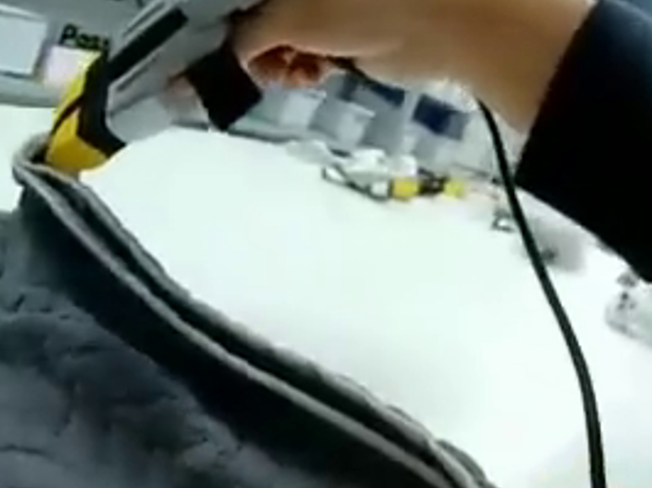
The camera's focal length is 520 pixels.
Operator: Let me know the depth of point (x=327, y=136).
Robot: 3324 mm
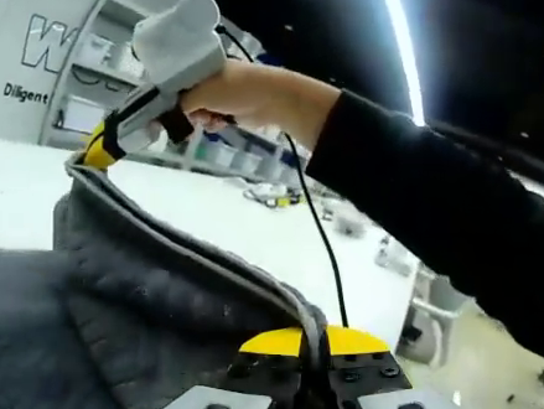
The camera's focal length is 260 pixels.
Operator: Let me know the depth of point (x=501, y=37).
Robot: 1427 mm
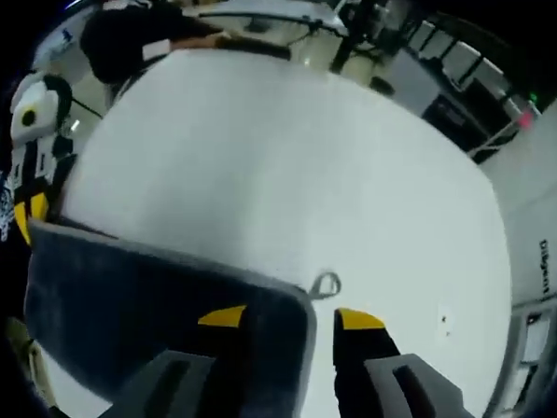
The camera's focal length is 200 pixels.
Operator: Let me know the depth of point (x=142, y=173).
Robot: 188 mm
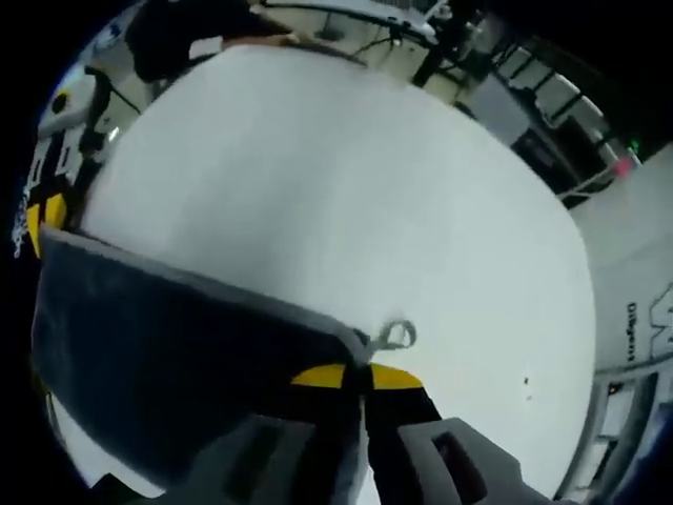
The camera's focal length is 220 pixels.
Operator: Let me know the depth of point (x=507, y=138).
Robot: 1396 mm
